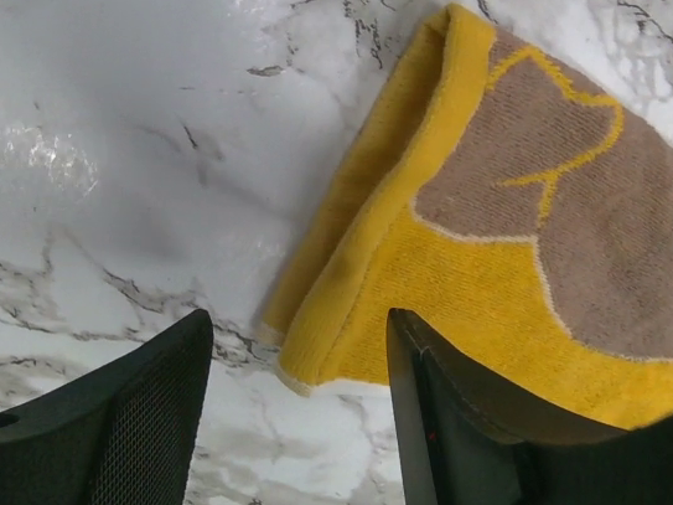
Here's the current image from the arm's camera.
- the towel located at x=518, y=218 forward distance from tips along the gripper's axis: 44 mm
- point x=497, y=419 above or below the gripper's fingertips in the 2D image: below
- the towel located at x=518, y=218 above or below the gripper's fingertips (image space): above
